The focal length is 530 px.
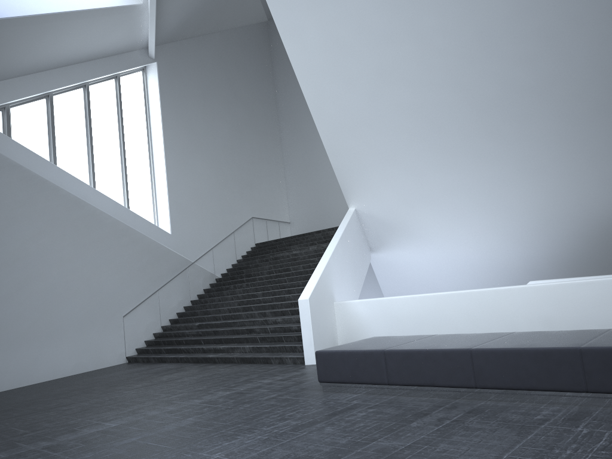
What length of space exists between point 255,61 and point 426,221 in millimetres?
13396

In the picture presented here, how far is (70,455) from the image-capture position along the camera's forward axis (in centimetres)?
551

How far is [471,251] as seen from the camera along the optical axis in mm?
14801

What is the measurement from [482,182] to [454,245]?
307 cm

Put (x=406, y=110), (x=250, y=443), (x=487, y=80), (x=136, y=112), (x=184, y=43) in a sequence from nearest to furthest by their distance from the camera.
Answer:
(x=250, y=443) < (x=487, y=80) < (x=406, y=110) < (x=136, y=112) < (x=184, y=43)

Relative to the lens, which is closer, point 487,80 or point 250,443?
point 250,443

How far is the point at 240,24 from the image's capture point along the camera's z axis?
23.1 metres

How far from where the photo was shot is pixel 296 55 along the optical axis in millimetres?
11992

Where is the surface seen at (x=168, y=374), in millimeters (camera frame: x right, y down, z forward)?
(-2893, 3044, 11132)

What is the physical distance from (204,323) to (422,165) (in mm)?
7229

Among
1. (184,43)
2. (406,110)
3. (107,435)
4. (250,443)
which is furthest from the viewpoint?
(184,43)

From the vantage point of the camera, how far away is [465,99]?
10.6 m

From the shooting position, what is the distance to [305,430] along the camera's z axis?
214 inches

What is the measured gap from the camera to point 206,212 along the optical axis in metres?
19.1

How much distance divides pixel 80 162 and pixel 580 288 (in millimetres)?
12933

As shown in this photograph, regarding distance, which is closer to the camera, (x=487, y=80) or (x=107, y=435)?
(x=107, y=435)

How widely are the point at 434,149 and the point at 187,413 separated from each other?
815 cm

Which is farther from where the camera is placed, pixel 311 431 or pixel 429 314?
pixel 429 314

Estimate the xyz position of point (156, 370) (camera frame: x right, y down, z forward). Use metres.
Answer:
(-3.42, 3.21, 12.11)

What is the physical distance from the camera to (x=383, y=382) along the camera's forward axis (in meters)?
6.67

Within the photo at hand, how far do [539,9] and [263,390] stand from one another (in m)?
7.39

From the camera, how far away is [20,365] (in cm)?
1186

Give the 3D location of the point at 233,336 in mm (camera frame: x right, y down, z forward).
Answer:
(-1805, 2652, 13177)
